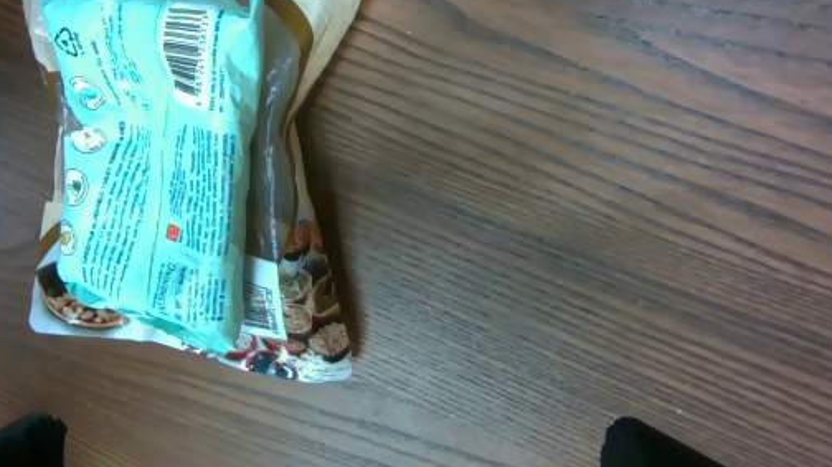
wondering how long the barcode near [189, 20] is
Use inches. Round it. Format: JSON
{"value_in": 1}

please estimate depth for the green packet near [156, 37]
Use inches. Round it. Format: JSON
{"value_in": 6}

